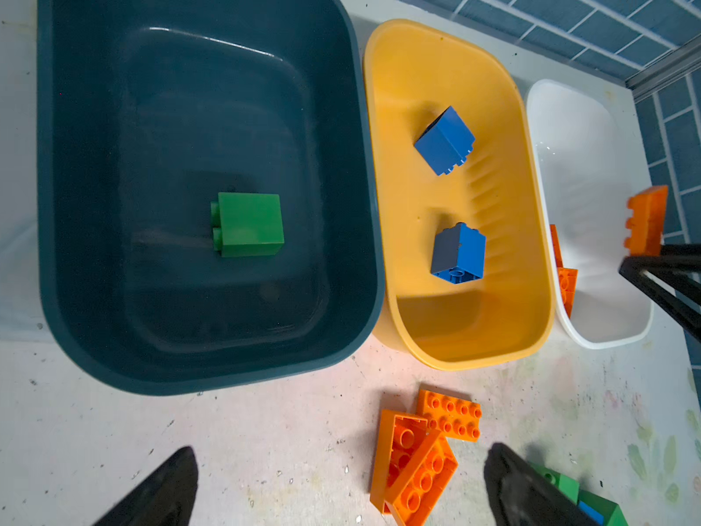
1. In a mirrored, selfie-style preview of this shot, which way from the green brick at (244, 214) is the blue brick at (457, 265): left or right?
left
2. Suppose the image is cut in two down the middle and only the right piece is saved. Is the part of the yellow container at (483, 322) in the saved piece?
yes
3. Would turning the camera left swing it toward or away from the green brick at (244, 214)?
toward
